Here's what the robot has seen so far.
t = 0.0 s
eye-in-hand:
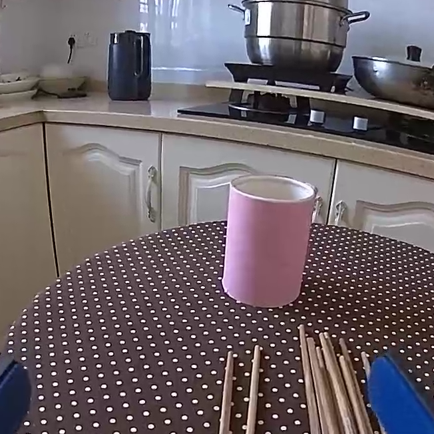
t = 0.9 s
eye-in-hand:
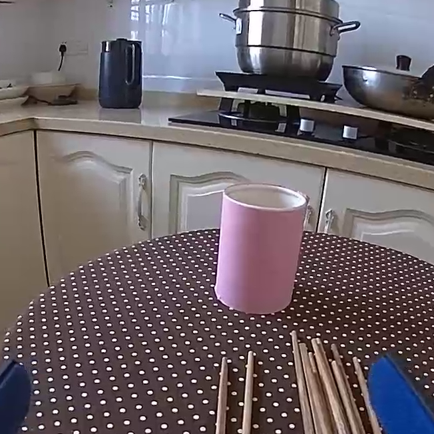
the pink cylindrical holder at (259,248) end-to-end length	0.136 meters.
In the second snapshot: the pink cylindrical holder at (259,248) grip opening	0.079 meters.
